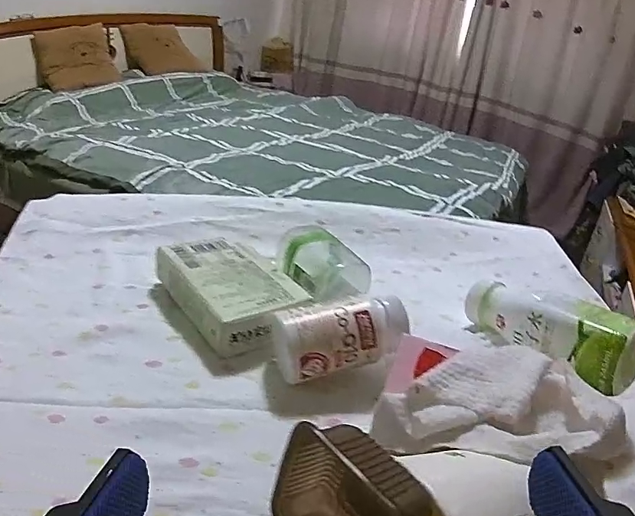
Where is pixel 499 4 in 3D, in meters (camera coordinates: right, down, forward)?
(1.165, -1.729, 2.655)

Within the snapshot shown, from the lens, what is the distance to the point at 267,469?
23.4 cm

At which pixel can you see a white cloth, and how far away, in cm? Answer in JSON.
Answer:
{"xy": [491, 400], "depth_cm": 22.2}

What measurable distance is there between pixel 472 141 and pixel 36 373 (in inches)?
89.18

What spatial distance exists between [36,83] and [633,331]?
8.080 ft

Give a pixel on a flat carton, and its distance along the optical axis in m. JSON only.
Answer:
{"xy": [227, 293], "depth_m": 0.325}

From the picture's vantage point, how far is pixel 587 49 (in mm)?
2474

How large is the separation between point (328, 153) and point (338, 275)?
1.251 m

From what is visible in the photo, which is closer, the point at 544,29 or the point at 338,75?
the point at 544,29

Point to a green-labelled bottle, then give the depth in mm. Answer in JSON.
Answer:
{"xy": [560, 335], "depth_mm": 296}

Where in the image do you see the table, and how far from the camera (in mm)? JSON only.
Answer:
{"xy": [47, 358], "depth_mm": 281}

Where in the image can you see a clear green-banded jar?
(322, 262)

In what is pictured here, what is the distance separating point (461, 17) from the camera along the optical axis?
280.0 centimetres

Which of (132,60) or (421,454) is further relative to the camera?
(132,60)

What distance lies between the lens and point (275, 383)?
11.61 inches

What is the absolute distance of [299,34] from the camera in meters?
3.340

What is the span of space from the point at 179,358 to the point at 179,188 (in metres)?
0.886

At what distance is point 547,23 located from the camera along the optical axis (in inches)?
100.14

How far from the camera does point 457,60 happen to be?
290.8 cm

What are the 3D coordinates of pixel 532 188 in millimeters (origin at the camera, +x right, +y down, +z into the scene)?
(1414, -498, 2895)

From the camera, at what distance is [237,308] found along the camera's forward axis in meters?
0.310

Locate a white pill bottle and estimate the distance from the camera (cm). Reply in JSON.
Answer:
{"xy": [342, 339], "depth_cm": 28.2}

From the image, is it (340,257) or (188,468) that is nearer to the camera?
(188,468)
